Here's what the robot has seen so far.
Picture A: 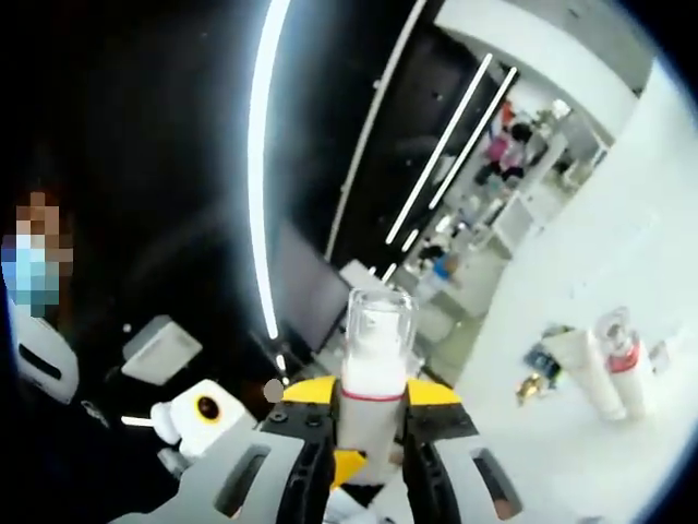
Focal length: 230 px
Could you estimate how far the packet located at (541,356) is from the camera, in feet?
Approximately 1.2 feet.
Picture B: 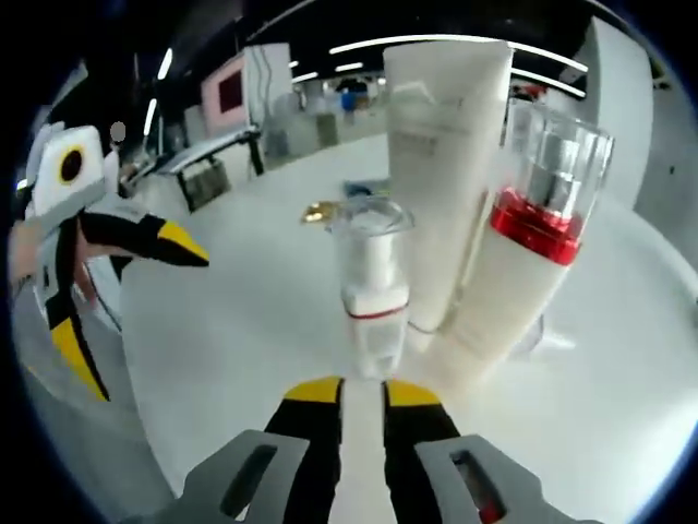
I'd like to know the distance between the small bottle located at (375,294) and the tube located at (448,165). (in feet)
Approximately 0.2 feet.
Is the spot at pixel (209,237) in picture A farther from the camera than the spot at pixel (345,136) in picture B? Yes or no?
No.
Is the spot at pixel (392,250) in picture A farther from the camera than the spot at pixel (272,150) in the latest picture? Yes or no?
Yes.
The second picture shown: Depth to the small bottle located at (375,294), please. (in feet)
Approximately 0.3 feet.
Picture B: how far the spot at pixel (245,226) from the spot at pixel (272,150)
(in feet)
Approximately 12.9 feet.
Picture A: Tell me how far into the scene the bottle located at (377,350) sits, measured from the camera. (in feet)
Approximately 0.3 feet.
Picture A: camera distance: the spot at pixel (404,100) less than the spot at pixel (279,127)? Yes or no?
No.
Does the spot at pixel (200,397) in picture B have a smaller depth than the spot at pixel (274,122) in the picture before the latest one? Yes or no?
Yes.
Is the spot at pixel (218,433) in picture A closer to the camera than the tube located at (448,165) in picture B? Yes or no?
No.
